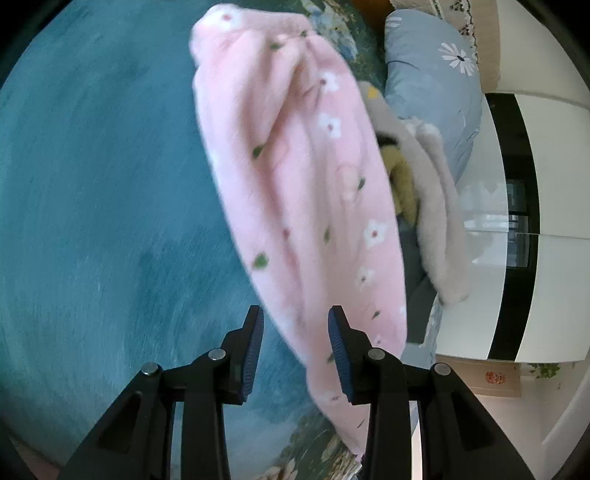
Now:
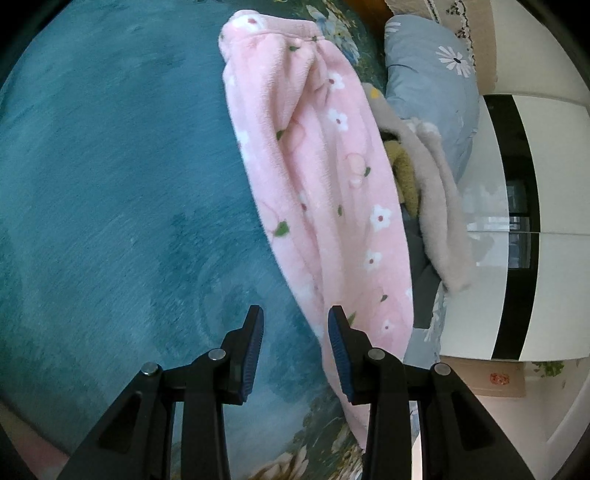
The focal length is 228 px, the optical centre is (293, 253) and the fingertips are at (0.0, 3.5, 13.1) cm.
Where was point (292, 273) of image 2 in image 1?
[273, 304]
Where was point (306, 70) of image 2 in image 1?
[291, 71]
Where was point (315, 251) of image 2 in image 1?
[297, 282]
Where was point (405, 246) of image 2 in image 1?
[400, 261]
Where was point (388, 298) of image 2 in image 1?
[381, 314]
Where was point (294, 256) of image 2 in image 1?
[274, 289]
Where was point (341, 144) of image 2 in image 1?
[332, 154]
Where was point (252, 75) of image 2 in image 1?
[223, 82]
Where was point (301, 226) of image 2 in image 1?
[281, 257]
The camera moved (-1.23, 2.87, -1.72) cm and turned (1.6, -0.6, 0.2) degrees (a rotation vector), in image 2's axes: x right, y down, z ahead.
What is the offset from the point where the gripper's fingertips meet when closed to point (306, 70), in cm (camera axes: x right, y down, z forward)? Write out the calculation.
Same point in image 1: (291, 71)
Lens distortion: too large to triangulate
Estimated depth ~ 15.3 cm
Right of the camera ~ 1.1 cm
Down from the camera ~ -16.1 cm
From the fingertips = (right, down, depth) - fingertips = (1.1, -16.1, 15.3) - (0.0, 3.5, 13.1) = (1.1, -19.6, 2.2) cm
Between the fingers? no
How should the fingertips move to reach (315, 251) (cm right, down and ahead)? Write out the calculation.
Same point in image 1: (297, 282)
Lens distortion: small
With the camera's turn undone = (297, 282) rotated by (-1.6, 0.6, -0.2) degrees = (300, 288)
Shift in y = 288 - 251 = 37 px
Pixels from centre = 288 - 253 = 35 px
Depth = (focal length * move down - pixels from centre * move ahead) / shift = (228 * 2.87 - 35 * (-1.72)) / 37 = (654.36 - (-60.2)) / 37 = 714.56 / 37 = 19.3 cm
Right of the camera = (x - centre x) * depth / focal length = (315 - 293) * 19.3 / 228 = 1.9 cm
Down from the camera = (y - centre y) * depth / focal length = (251 - 253) * 19.3 / 228 = -0.2 cm
From the fingertips = (right, down, depth) - fingertips = (1.9, -0.2, 19.3) - (0.0, 3.5, 13.1) = (1.9, -3.7, 6.2) cm
Between the fingers? no
